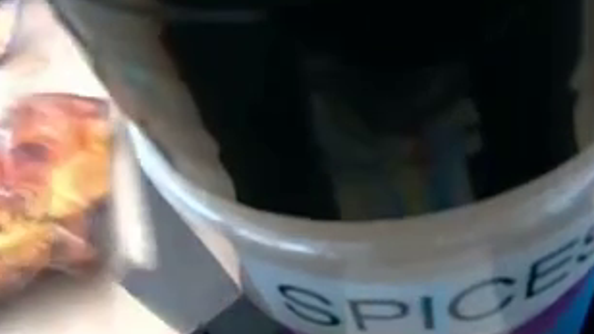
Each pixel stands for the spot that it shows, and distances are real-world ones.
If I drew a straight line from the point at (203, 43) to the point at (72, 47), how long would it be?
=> Approx. 0.441m.
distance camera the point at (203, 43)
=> Approx. 0.036m.
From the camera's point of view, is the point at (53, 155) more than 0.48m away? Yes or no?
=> No.
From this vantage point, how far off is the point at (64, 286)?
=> Approx. 0.273m.
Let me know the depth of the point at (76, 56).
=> Approx. 0.434m.
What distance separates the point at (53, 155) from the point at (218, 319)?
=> Approx. 0.256m.
